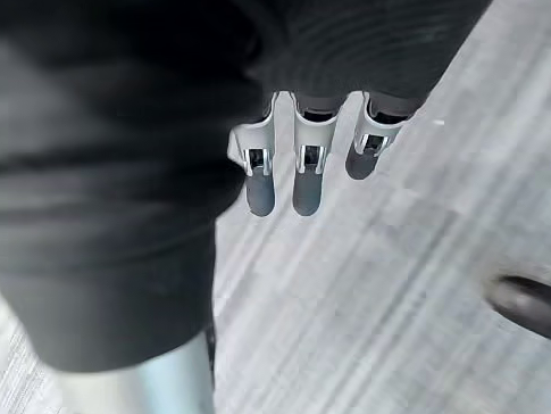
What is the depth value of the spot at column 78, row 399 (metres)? 0.052 m.
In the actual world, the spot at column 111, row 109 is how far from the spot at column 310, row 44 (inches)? 1.6 in.
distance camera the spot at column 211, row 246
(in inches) 2.5 in.
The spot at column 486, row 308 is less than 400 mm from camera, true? No.
